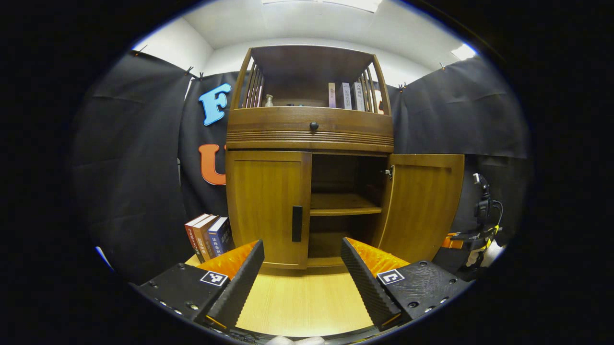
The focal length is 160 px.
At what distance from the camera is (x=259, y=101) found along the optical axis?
0.700 meters

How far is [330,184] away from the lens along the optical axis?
0.794 metres

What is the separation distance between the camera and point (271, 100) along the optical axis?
75.8cm

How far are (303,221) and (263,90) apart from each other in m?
0.793

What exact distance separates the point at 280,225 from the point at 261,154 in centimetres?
25.9

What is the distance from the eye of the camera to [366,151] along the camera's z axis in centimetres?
43.7

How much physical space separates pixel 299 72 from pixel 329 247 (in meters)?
1.028

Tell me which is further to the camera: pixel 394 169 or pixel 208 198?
pixel 208 198

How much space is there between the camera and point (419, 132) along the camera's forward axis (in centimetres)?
86.4

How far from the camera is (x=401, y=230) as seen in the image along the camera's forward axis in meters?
0.356

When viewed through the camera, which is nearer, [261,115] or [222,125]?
[261,115]

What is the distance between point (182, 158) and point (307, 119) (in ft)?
2.997

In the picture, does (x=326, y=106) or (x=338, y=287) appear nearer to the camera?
(x=338, y=287)

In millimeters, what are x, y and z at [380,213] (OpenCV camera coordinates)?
(269, 158, 479)

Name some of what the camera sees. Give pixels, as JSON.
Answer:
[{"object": "pale wooden worktop", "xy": [302, 302]}]

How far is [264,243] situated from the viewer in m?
0.474

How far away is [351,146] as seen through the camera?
430 millimetres

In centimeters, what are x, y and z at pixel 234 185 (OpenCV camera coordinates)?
(-21.4, 3.9, 43.8)
